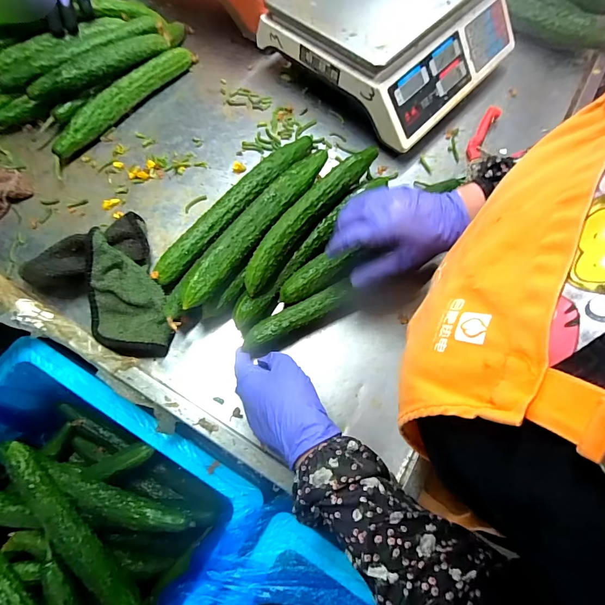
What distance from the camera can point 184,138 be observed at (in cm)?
57.0

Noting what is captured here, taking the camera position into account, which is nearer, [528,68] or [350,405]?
[350,405]

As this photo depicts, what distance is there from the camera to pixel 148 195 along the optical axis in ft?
1.729

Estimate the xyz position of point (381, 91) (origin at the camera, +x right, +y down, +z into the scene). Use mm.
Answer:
(109, -293, 495)

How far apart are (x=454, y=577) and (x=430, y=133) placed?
574 millimetres

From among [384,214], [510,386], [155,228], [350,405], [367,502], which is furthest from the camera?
[155,228]

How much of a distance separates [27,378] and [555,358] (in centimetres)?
56.9

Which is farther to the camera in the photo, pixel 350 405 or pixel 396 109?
pixel 396 109

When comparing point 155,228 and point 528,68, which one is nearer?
point 155,228

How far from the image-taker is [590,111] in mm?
215

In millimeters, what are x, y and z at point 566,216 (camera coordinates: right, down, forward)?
(137, -45, 186)

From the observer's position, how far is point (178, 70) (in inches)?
23.80

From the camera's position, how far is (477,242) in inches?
9.51

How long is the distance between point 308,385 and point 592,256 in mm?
246

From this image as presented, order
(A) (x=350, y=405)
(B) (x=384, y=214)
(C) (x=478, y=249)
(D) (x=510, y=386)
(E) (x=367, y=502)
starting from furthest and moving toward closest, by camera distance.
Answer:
(A) (x=350, y=405) > (B) (x=384, y=214) > (E) (x=367, y=502) > (C) (x=478, y=249) > (D) (x=510, y=386)

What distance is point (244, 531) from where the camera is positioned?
0.419 m

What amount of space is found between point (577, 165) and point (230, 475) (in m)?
0.451

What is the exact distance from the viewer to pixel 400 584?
10.22 inches

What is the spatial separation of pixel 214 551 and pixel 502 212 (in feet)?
1.498

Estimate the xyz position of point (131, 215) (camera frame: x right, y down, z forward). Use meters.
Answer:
(-0.233, -0.118, 0.487)

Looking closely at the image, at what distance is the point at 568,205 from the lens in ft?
0.615

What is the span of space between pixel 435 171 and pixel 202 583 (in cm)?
63.2

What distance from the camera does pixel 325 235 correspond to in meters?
0.474
